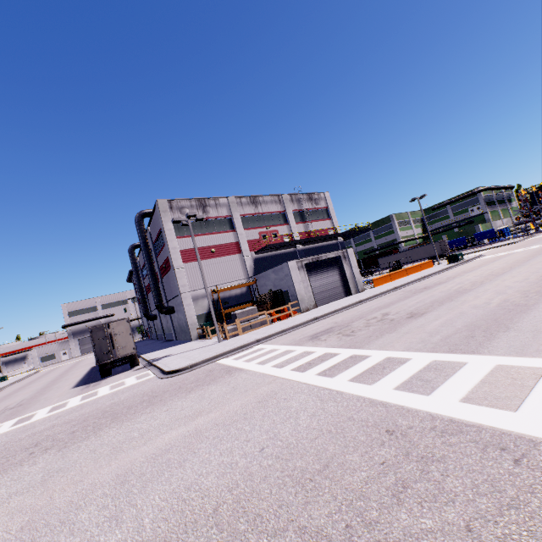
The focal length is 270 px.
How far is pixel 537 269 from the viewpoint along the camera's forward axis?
15.7m

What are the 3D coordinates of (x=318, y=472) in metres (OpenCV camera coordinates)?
(0.74, 3.11, 4.17)

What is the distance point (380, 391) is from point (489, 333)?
14.3 feet

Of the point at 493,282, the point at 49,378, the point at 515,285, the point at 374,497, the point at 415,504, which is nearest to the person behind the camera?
the point at 415,504

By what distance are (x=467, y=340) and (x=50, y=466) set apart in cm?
1204

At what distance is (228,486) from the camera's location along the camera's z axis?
14.6ft

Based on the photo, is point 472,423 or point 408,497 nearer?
point 408,497

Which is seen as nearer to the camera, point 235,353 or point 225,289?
point 235,353

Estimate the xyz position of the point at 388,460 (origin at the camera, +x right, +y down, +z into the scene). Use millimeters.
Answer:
(1746, 2818, 4035)

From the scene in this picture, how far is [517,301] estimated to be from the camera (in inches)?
411

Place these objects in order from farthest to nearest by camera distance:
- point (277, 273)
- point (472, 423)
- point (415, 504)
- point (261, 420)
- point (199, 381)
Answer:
point (277, 273) > point (199, 381) > point (261, 420) > point (472, 423) > point (415, 504)

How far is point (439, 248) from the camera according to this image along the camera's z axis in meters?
54.4

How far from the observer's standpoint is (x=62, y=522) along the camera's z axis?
15.5 ft

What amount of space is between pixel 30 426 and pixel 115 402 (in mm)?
3975

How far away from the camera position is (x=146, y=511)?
14.4 ft

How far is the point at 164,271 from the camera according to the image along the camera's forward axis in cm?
3231

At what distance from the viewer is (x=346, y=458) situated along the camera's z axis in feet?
14.2

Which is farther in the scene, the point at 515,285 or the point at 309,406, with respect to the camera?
the point at 515,285

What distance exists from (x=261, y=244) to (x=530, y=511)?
95.2ft

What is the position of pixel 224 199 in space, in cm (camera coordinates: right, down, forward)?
(-549, -852, 3225)

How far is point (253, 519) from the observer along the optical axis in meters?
3.64

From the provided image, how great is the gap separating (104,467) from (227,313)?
76.8 feet

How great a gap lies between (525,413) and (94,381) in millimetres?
24188
